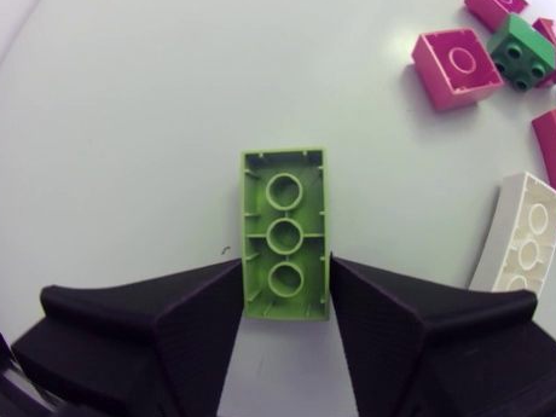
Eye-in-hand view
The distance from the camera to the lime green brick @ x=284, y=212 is 0.100 m.
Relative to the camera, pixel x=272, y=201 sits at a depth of 0.094 m.
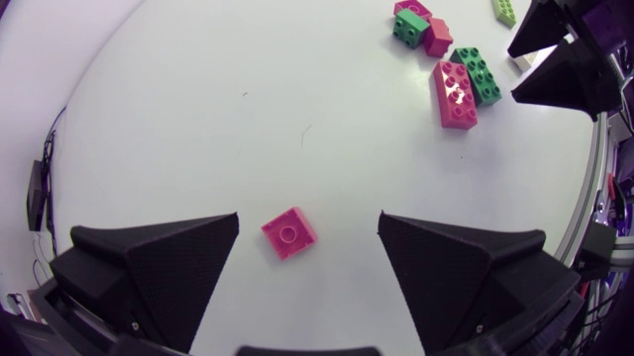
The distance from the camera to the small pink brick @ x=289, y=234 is 0.165 m.
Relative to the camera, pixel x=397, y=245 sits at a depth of 0.091 m.
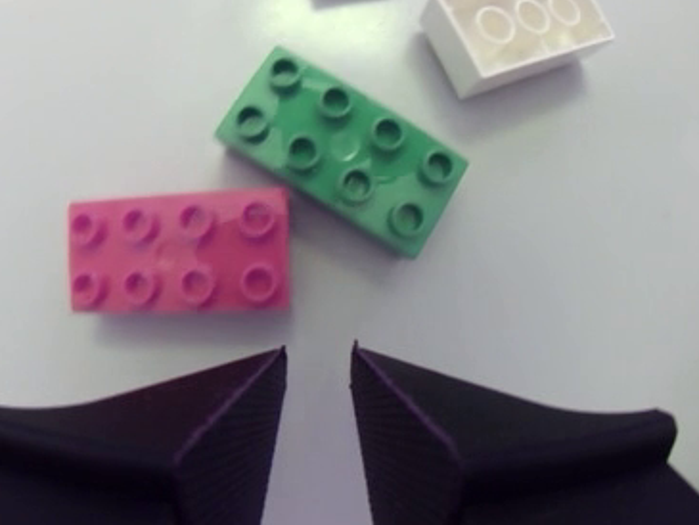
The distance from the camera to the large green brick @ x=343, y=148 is 0.111 m.
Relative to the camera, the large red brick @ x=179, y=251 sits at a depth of 0.105 m.
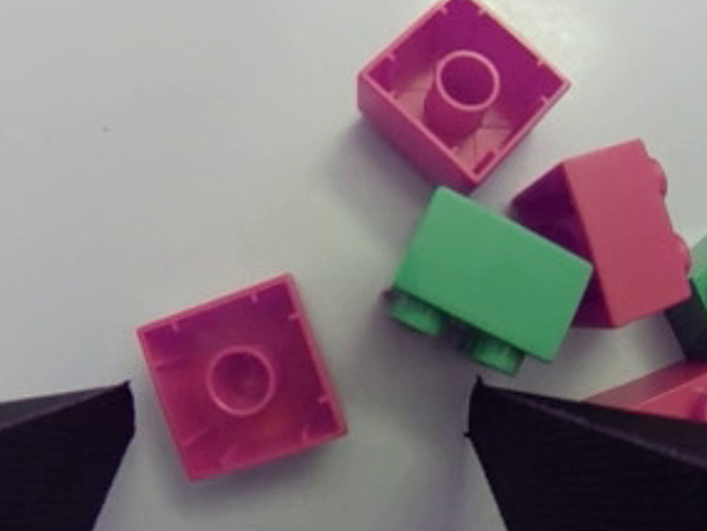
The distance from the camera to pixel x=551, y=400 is 0.091 m.
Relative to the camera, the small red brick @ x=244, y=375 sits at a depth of 0.105 m.
